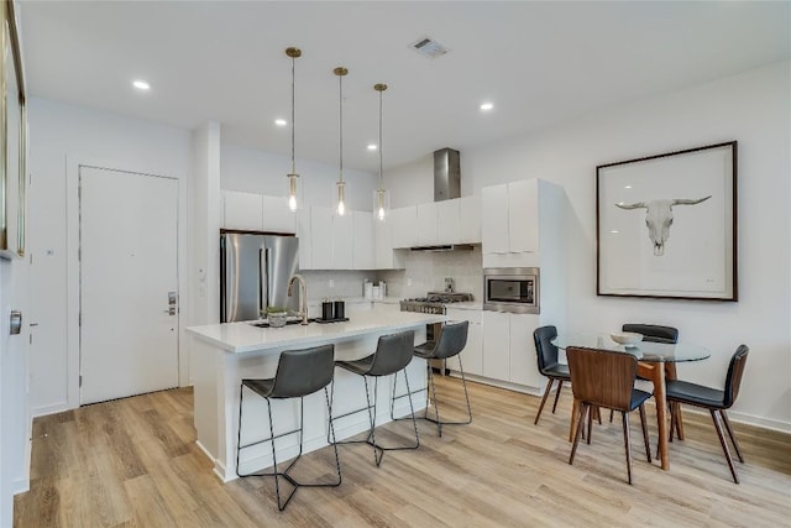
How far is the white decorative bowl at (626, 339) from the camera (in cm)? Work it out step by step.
Opposite edges: (610, 337), (642, 340)
Real size ≈ 23.8 cm
Size in the image = sqrt((642 - 610)^2 + (340 - 337)^2) = 32 px
Focal length ≈ 410 px
Distance = focal length * real size / size in the image = 410 * 23.8 / 32 = 304.9 cm
